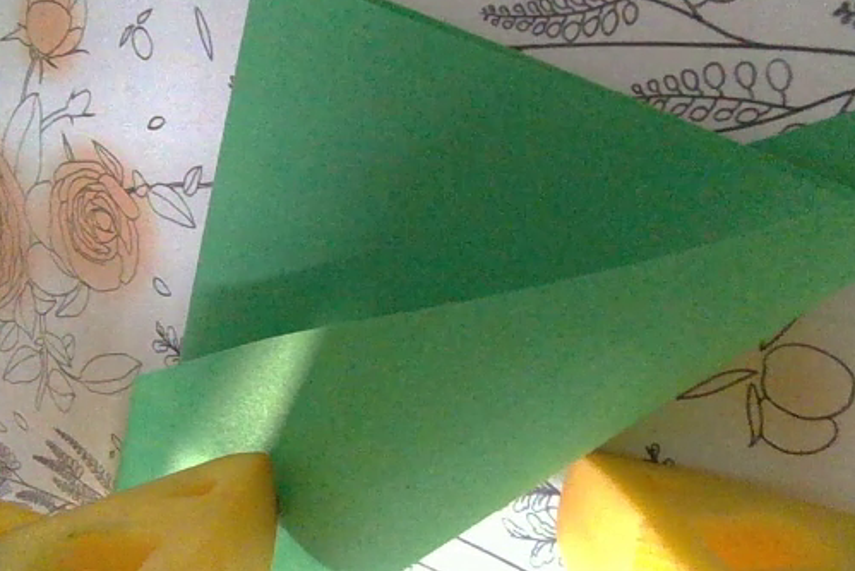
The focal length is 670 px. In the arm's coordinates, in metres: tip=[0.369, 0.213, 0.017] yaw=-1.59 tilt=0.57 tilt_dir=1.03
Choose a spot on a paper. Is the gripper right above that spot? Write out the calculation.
Paper: pixel (520, 263)
Going straight down, the gripper lands at: (429, 482)
Error right in the image ≈ 0.013 m
Error up in the image ≈ 0.033 m
Image right, in the arm's axes = (cos(yaw), sin(yaw)) = (cos(-1.59), sin(-1.59)) = (-0.019, -1.000)
Image up, in the arm's axes = (-sin(yaw), cos(yaw)) = (1.000, -0.019)
Move = error right · image right + error up · image up = 0.013 · (-0.019, -1.000) + 0.033 · (1.000, -0.019) = (0.033, -0.014) m
New position = tip + move = (0.369, 0.213) + (0.033, -0.014) = (0.402, 0.199) m
Distance to move = √(0.033² + (-0.014)²) = 0.036 m
Lined up (within 0.02 m)? 0.036 ≥ 0.02, so no
